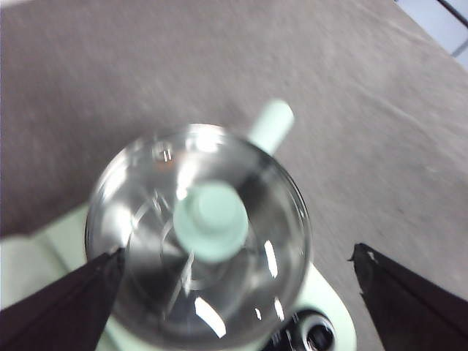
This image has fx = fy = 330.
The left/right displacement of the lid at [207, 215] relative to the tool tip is 0.8 in to the left.
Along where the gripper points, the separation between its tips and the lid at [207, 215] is 2.8 in.
